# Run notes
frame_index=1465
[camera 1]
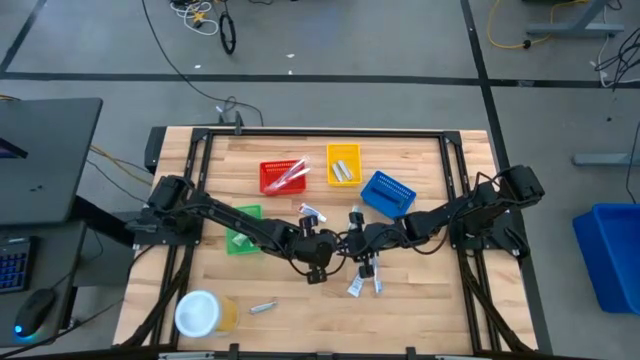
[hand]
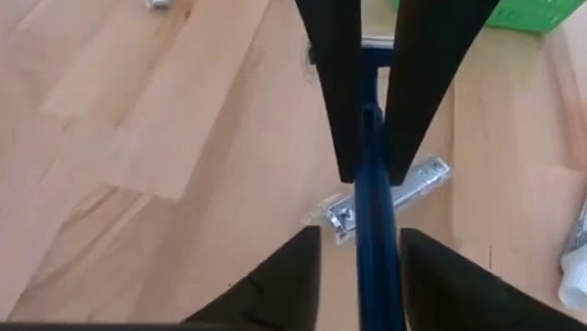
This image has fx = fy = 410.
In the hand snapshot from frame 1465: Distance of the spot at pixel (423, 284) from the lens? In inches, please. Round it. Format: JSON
{"value_in": 3}

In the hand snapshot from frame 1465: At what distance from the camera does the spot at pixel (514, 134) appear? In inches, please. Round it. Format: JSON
{"value_in": 10}

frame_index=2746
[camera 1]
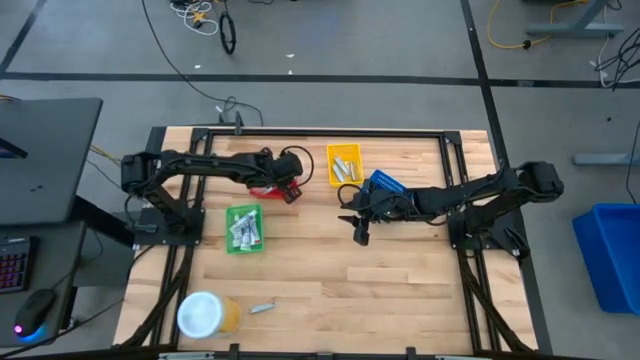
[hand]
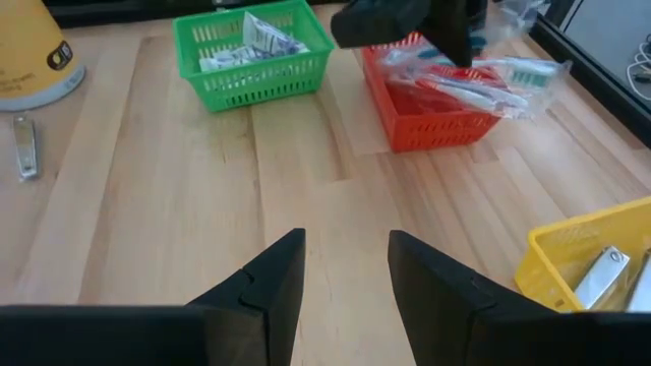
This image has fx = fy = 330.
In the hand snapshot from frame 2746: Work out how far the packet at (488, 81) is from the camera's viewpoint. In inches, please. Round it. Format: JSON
{"value_in": 12}

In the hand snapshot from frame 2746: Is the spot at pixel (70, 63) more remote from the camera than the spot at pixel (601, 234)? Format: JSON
{"value": true}

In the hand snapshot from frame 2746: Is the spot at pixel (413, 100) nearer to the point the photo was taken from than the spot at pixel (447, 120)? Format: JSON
{"value": false}

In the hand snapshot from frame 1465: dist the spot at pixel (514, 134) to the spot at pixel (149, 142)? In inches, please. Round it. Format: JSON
{"value_in": 8}

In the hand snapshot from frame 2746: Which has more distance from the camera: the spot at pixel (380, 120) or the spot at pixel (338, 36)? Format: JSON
{"value": "spot at pixel (380, 120)"}

